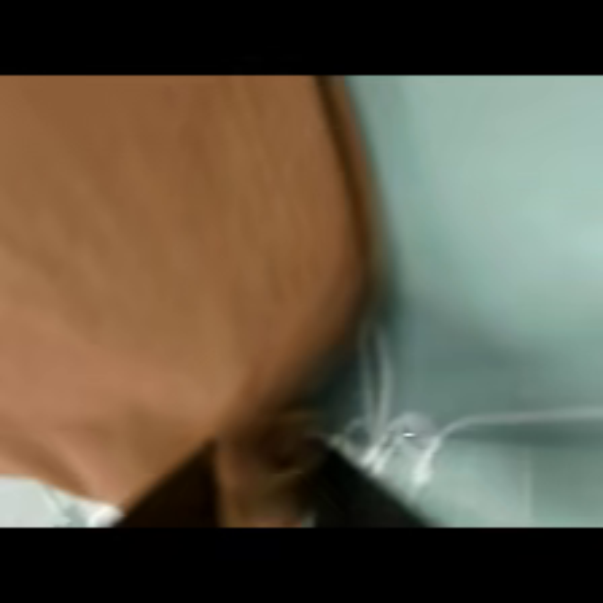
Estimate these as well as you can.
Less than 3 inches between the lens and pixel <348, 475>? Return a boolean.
false
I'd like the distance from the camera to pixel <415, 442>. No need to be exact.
Along the camera's viewing axis, pixel <415, 442> is 7 inches out.
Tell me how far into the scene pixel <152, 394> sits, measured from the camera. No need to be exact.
Pixel <152, 394> lies at roughly 9 inches from the camera.
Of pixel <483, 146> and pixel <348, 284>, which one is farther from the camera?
Between pixel <348, 284> and pixel <483, 146>, the greater distance from the camera belongs to pixel <348, 284>.
